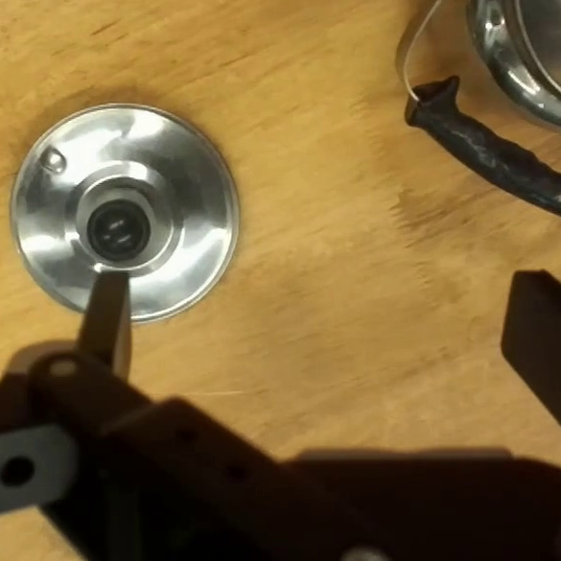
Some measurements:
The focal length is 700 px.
In the camera view, which way is the black knob from the black handle: left or right?
Left.
Is the black knob more than 40 millimetres in width? (Y/N)
N.
